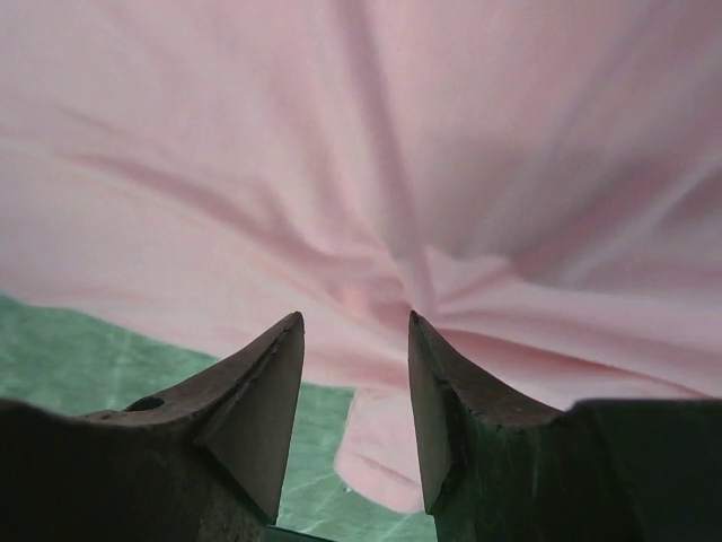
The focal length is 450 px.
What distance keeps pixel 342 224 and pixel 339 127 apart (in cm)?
3.9

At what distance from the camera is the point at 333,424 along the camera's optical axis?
25.4 centimetres

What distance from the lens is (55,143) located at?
0.616 feet

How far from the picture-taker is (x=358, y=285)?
0.645 feet

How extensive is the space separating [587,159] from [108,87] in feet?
0.58

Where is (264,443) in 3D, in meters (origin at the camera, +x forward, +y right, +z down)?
(0.098, -0.023, 0.039)

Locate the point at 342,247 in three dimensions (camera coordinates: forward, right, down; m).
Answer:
(0.187, -0.012, -0.009)

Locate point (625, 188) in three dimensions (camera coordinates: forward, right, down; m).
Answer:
(0.152, 0.088, -0.028)

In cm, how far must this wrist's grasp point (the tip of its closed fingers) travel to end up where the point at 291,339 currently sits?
2.7

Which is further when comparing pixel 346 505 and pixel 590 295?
pixel 346 505

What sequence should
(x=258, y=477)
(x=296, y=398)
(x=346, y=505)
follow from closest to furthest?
1. (x=258, y=477)
2. (x=296, y=398)
3. (x=346, y=505)

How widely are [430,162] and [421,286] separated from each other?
55mm

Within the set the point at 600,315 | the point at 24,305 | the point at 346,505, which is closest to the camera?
the point at 600,315

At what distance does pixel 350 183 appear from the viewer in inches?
6.70

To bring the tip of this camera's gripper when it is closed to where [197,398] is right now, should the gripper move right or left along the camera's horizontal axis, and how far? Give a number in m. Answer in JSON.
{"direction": "left", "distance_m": 0.025}

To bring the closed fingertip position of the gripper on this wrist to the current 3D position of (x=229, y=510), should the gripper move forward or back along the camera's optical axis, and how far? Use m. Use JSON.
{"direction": "back", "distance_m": 0.074}

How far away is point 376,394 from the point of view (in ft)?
0.77

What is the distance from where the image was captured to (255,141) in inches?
6.65

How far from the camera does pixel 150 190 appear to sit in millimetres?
191

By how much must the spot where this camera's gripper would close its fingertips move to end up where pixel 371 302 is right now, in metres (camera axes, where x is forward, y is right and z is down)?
(0.051, 0.006, -0.004)

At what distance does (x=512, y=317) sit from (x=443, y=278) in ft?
0.12

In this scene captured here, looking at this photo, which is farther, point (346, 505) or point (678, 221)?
point (346, 505)

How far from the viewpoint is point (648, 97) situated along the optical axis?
0.446 ft

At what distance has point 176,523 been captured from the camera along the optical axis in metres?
0.06

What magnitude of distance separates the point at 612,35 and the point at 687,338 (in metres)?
0.12

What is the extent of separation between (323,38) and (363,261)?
8.5 centimetres
